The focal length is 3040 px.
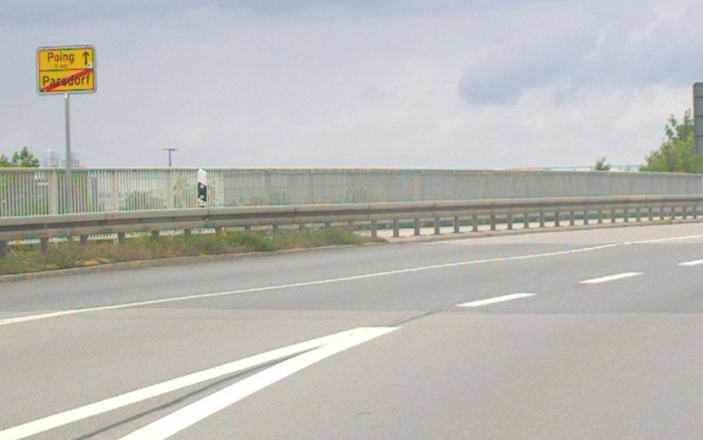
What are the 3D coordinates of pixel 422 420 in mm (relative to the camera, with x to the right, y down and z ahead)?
(443, 1243, 19005)

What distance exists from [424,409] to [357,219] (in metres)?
32.7

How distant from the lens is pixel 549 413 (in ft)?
63.1

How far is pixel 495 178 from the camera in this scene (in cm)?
7096

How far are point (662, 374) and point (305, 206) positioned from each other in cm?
3636

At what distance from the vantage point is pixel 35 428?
60.8 feet

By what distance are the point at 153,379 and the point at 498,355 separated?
330cm

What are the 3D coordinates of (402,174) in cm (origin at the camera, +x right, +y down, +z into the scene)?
(107, -97, 6430)

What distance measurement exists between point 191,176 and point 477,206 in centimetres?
810

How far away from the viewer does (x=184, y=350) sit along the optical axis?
2535cm

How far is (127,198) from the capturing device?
50386 mm

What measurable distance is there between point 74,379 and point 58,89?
20158 millimetres

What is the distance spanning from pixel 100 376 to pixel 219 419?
3633 millimetres

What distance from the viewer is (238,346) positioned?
84.1 feet

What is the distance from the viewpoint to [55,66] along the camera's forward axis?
42325 mm

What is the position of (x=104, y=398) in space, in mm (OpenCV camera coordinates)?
(-1684, 1206, 20735)

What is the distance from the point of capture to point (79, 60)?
42.4 meters

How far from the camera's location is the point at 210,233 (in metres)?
46.7
